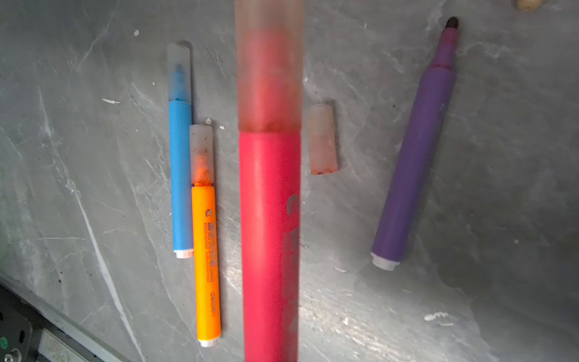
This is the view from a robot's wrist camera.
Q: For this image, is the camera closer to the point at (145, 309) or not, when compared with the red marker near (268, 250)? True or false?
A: False.
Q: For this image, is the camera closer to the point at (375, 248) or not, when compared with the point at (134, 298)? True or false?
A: True.
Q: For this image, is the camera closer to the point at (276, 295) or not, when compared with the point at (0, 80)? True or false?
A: True.
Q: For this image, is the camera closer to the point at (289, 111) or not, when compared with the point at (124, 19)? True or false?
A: True.
